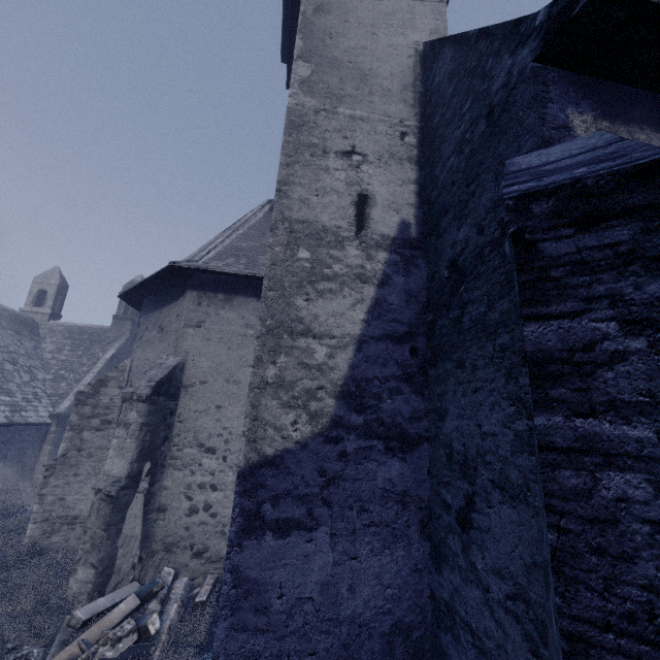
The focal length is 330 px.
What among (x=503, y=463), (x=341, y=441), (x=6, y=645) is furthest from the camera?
(x=6, y=645)

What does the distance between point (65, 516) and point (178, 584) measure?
4676mm

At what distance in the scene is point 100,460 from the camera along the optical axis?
920cm

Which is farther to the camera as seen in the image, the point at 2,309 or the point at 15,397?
the point at 2,309

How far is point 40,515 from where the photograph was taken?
8.41 m

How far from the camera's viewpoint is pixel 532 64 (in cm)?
315

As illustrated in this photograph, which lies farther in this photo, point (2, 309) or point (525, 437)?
point (2, 309)

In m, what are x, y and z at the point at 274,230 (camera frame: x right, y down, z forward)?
(-0.82, -1.49, 4.93)

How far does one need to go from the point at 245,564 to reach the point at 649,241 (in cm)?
445

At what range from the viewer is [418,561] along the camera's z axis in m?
4.01

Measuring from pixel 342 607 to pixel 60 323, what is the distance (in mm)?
26910

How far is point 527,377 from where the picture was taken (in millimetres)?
2762

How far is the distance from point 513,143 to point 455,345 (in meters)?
2.19

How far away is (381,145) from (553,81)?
2.99 meters

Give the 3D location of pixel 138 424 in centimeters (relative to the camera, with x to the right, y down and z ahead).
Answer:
(-398, 196, 686)

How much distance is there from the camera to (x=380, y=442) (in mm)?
4324

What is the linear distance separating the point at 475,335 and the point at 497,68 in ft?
9.93

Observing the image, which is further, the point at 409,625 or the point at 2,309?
the point at 2,309

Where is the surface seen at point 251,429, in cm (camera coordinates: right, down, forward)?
(-98, 124, 411)

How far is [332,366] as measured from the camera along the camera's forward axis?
14.8 ft

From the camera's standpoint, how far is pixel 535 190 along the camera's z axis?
168 centimetres

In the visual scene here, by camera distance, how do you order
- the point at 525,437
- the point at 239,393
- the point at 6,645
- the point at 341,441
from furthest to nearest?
the point at 239,393, the point at 6,645, the point at 341,441, the point at 525,437

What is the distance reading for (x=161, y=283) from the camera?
963 cm
